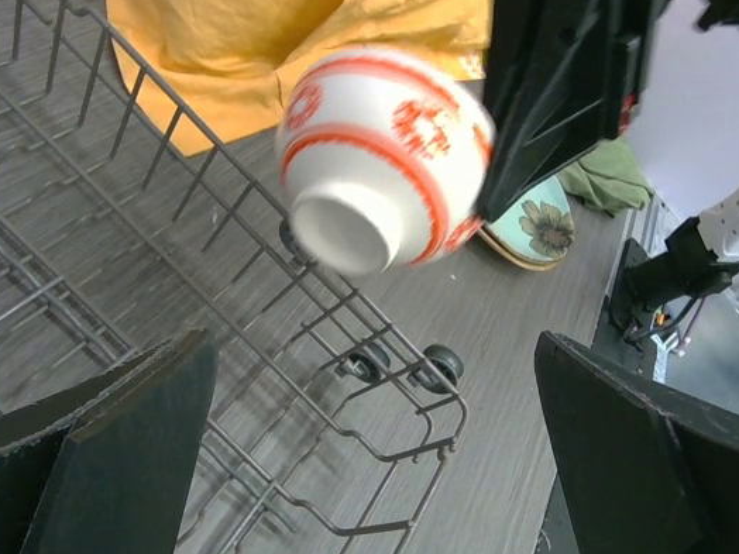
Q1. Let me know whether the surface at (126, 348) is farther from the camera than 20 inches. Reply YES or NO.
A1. NO

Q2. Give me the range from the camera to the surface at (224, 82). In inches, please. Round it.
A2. 18 inches

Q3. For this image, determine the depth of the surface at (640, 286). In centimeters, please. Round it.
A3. 72 centimeters

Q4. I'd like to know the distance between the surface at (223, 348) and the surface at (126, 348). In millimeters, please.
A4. 61 millimeters

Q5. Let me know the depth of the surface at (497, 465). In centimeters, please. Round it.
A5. 47 centimeters

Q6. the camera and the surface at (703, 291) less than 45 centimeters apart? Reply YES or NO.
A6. NO

